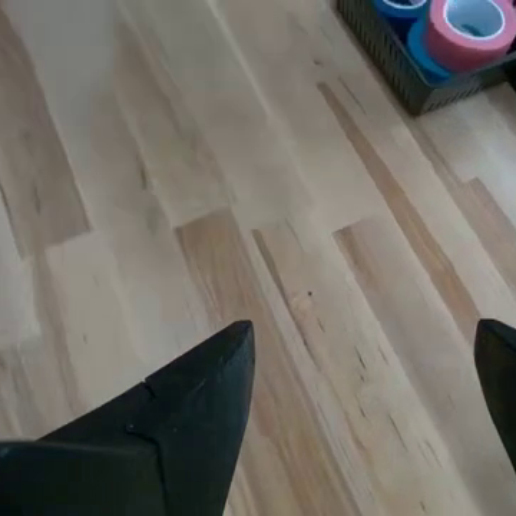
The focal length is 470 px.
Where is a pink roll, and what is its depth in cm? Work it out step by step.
Location: (473, 26)
Edge pixels: (426, 36), (515, 36)
Size in the image = 515 - 426 = 89 px
Real size ≈ 5.9 cm
Distance from the camera = focal length × real size / size in the image = 470 × 5.9 / 89 = 31.2 cm
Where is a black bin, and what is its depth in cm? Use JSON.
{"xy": [423, 95], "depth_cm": 30.9}
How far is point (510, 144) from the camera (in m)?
0.340
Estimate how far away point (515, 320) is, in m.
0.292
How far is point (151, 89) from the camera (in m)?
0.328
